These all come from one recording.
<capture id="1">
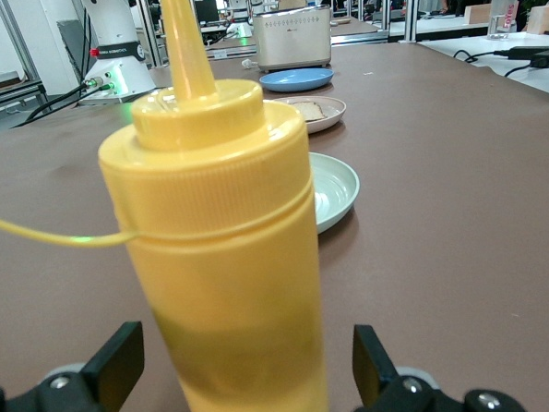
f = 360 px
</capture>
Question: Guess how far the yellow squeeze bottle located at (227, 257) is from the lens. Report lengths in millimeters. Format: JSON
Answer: {"answer_mm": 92}

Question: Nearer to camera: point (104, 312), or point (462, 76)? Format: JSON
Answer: {"answer": "point (104, 312)"}

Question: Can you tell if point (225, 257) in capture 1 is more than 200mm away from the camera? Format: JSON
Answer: {"answer": false}

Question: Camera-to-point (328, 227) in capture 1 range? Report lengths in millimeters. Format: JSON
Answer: {"answer_mm": 320}

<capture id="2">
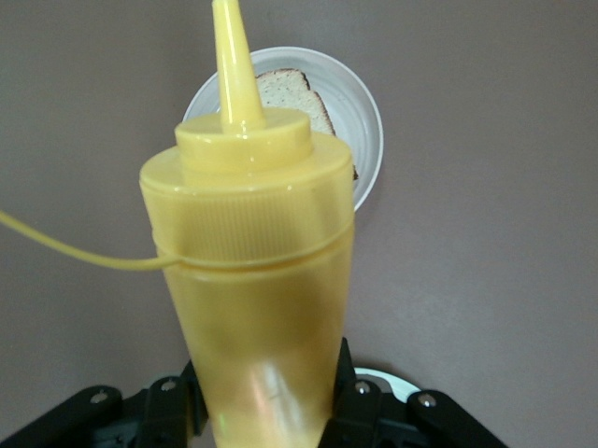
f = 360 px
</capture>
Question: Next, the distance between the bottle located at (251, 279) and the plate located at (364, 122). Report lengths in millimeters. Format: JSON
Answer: {"answer_mm": 287}

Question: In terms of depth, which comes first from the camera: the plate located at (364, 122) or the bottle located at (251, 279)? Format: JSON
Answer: {"answer": "bottle"}

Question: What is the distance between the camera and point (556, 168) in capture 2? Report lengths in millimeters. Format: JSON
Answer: {"answer_mm": 333}

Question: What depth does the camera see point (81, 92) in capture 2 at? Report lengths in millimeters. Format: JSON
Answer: {"answer_mm": 409}

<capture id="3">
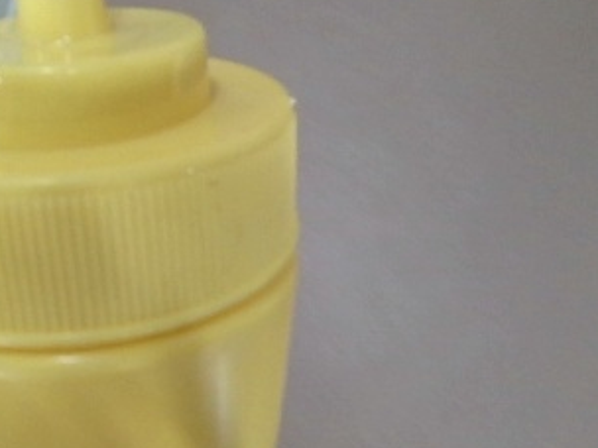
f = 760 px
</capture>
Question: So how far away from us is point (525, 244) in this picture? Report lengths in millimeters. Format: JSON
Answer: {"answer_mm": 337}

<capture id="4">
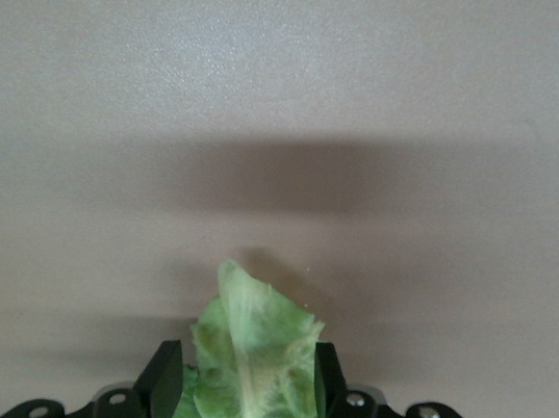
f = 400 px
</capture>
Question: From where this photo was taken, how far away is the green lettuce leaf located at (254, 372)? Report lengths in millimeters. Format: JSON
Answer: {"answer_mm": 151}

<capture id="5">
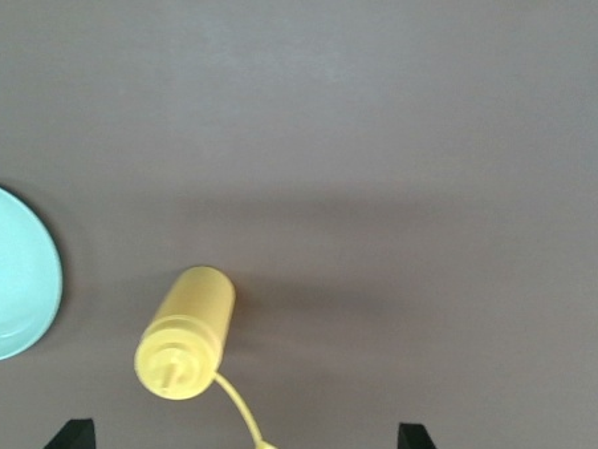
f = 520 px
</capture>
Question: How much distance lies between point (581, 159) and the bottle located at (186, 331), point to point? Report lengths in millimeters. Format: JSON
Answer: {"answer_mm": 429}

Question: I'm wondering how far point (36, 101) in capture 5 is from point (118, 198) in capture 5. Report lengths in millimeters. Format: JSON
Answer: {"answer_mm": 121}

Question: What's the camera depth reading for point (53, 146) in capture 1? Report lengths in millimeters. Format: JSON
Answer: {"answer_mm": 694}

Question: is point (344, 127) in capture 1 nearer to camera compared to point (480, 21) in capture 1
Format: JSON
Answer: {"answer": true}

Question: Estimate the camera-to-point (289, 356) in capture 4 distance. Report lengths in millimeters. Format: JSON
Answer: {"answer_mm": 154}

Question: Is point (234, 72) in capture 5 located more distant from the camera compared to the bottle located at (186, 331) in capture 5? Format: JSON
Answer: {"answer": true}

